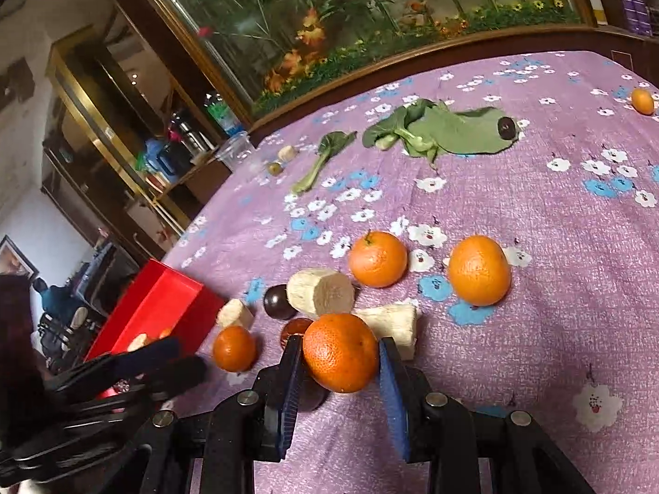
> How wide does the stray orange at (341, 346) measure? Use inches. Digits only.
1.2
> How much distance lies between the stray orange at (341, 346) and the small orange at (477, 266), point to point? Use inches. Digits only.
2.9
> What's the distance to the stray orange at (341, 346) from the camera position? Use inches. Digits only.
4.1
